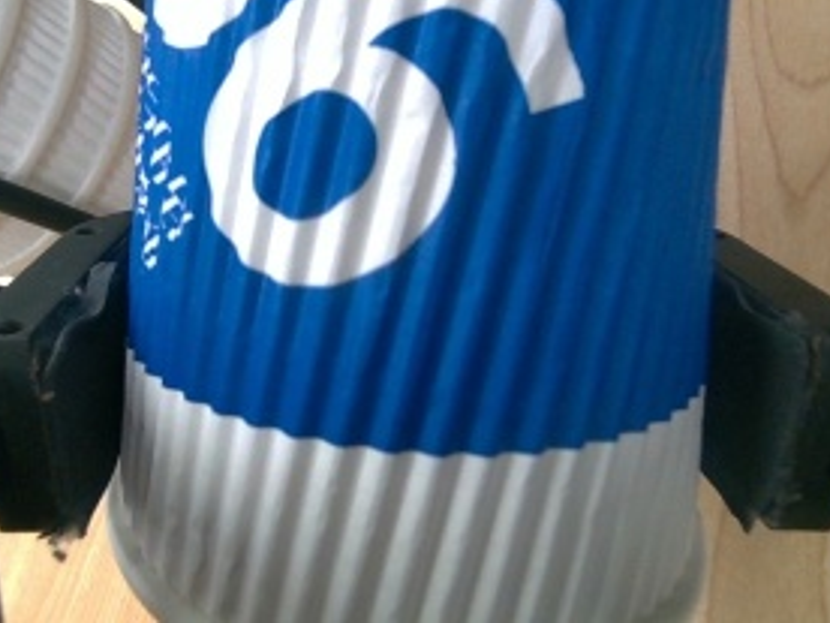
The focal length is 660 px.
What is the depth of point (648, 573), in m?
0.06
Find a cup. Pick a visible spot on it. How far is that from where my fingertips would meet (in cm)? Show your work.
Where the fingertips would meet: at (409, 273), depth: about 11.2 cm
Cup: at (434, 76), depth: about 4.4 cm
Forward = object depth - fingertip depth = 4.4 - 11.2 = -6.8 cm
Right of the fingertips: about -0.4 cm
Down from the fingertips: about -1.4 cm
Total distance = sqrt(forward^2 + right^2 + down^2) = sqrt((-6.8)^2 + (-0.4)^2 + (-1.4)^2) = 7.0 cm
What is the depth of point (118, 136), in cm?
15.2
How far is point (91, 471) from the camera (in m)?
0.07
